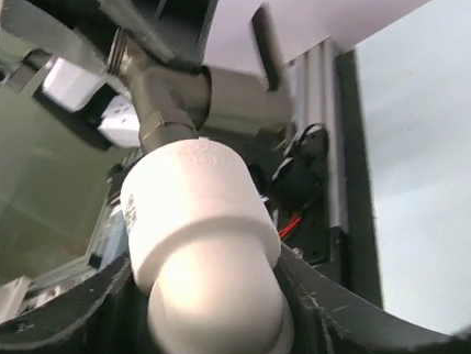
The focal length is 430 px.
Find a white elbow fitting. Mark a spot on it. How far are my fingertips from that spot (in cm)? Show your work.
Where the fingertips would meet: at (208, 243), depth ≈ 14.9 cm
White elbow fitting: at (203, 235), depth ≈ 11.4 cm
Forward = object depth - fingertip depth = 11.4 - 14.9 = -3.5 cm
Right of the fingertips ≈ -0.1 cm
Down from the fingertips ≈ -0.6 cm
Distance = √(forward² + right² + down²) = √((-3.5)² + (-0.1)² + (-0.6)²) = 3.6 cm
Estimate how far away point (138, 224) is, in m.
0.120
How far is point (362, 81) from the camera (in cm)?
57.8
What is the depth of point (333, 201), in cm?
48.6
